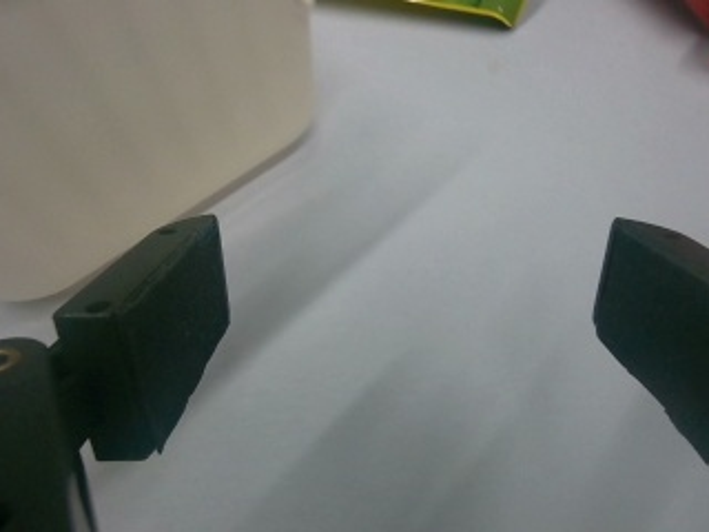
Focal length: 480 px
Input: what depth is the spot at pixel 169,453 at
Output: About 129 mm
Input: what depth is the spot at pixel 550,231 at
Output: About 159 mm
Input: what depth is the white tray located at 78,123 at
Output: About 122 mm
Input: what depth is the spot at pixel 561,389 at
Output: About 128 mm
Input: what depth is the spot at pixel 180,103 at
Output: About 143 mm
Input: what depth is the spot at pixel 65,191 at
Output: About 129 mm
